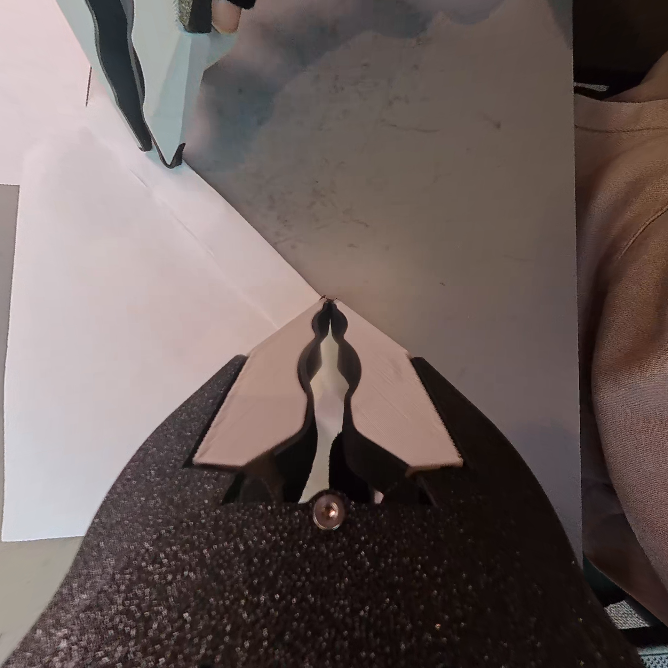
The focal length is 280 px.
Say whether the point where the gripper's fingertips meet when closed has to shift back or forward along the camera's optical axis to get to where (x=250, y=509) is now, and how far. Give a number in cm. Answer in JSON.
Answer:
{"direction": "back", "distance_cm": 10.1}

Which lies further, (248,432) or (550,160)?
(550,160)

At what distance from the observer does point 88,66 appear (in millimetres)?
162

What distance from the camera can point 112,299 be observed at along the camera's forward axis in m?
0.149

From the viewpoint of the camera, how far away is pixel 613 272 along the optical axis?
0.554ft

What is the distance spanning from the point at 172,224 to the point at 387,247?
0.395 ft

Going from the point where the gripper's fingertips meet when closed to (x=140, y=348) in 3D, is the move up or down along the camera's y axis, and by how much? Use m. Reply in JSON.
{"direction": "down", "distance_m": 0.022}

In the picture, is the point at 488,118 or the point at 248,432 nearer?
the point at 248,432

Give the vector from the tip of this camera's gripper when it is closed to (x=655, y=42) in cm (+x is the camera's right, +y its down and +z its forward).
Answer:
(29.1, -25.0, 10.1)

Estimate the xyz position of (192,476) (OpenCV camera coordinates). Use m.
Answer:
(-0.031, 0.031, 0.061)

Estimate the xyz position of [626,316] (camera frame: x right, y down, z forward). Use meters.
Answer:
(0.165, -0.010, 0.157)

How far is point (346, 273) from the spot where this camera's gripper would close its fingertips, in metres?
0.021

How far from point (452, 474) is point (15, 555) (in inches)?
8.04

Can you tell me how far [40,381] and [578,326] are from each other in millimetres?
290

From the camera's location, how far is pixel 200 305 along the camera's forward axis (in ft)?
0.495

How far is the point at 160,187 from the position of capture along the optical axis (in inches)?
6.16

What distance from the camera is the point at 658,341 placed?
0.466ft

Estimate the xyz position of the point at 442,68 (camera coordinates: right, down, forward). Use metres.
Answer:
(0.067, -0.164, 0.173)

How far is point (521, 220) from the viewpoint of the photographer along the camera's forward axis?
16.5 centimetres

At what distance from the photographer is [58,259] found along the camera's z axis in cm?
14.9

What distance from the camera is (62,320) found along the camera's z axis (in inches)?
5.75

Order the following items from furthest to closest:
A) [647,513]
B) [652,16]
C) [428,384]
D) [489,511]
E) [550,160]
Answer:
[652,16] → [550,160] → [647,513] → [428,384] → [489,511]

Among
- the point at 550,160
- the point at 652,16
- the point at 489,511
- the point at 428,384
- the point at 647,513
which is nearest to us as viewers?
the point at 489,511

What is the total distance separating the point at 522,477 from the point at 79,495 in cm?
18.8

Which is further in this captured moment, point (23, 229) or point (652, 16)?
point (652, 16)

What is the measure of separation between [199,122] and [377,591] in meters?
0.218
